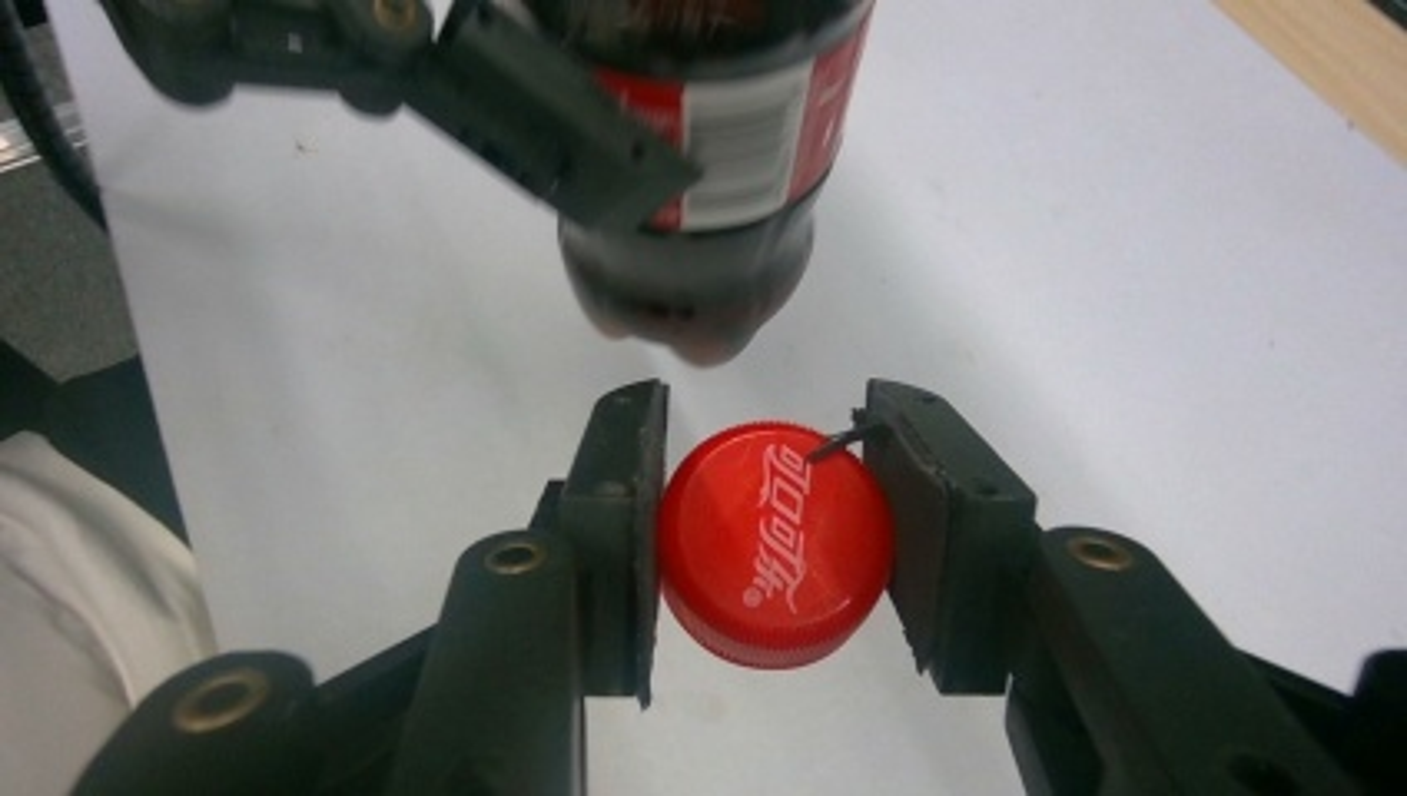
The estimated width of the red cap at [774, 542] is 2.5 centimeters.
